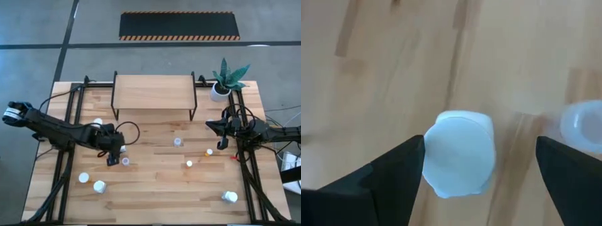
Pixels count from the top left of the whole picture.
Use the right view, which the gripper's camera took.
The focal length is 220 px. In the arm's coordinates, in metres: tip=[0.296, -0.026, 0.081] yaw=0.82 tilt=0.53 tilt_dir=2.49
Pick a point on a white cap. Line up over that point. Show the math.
White cap: at (460, 154)
Going straight down, the gripper lands at: (481, 144)
Error right in the picture ≈ -0.011 m
Error up in the picture ≈ -0.005 m
Picture right, in the arm's axes = (cos(yaw), sin(yaw)) = (cos(0.82), sin(0.82)) = (0.682, 0.731)
Picture up, in the arm's axes = (-sin(yaw), cos(yaw)) = (-0.731, 0.682)
Move = error right · picture right + error up · picture up = -0.011 · (0.682, 0.731) + (-0.005) · (-0.731, 0.682) = (-0.004, -0.011) m
Target = tip + move = (0.296, -0.026) + (-0.004, -0.011) = (0.292, -0.037) m
Distance to move = √((-0.004)² + (-0.011)²) = 0.012 m
Already lined up (within 0.02 m)? 0.012 < 0.02, so yes
